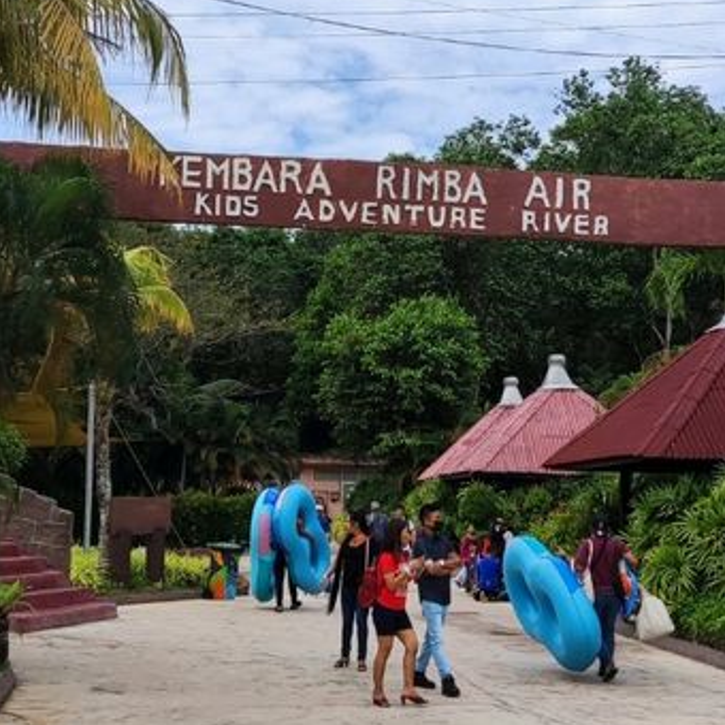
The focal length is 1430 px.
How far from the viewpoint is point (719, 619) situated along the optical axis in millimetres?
16061

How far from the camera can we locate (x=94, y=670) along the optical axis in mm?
14152

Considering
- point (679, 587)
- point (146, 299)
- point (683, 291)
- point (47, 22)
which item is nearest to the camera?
point (47, 22)

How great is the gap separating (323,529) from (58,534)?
511 centimetres

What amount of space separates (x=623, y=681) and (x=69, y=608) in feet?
27.6

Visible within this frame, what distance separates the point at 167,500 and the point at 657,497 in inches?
354

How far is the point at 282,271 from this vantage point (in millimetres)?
51009

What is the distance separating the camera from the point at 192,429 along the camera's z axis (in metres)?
42.7

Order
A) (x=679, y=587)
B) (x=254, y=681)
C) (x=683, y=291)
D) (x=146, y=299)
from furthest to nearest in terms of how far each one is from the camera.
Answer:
(x=683, y=291) > (x=146, y=299) > (x=679, y=587) > (x=254, y=681)

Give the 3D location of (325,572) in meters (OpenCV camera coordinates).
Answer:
(-0.66, 3.70, 25.46)

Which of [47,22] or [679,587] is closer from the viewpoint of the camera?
[47,22]

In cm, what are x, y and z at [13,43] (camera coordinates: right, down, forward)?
(-280, -256, 1138)

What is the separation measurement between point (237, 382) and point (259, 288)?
677 cm

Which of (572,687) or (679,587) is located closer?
(572,687)

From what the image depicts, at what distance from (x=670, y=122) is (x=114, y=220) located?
106ft

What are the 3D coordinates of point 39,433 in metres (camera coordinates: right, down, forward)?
(-4.06, 0.90, 17.98)

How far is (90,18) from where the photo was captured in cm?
1148

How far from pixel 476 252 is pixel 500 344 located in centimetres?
300

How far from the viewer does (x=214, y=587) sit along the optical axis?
25.7 meters

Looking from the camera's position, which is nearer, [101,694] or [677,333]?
[101,694]

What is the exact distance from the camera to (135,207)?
14.8 m

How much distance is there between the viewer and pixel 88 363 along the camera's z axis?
15609mm

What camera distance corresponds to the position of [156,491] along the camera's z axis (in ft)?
145
